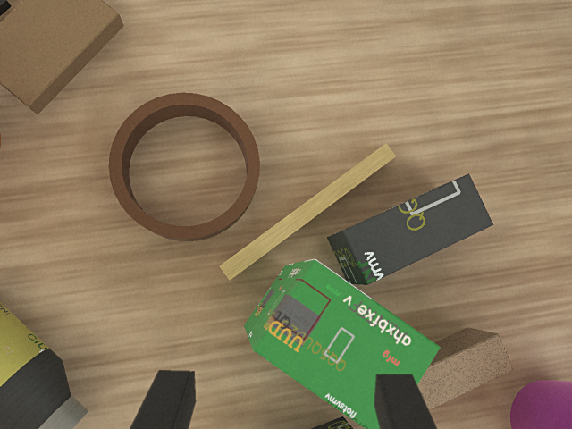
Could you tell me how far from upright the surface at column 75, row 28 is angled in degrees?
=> About 90°.
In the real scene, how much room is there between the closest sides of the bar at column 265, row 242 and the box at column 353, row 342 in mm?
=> About 14 mm.
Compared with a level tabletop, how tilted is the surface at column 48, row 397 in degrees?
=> About 49°.
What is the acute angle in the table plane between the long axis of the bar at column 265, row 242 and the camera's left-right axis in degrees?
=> About 37°.
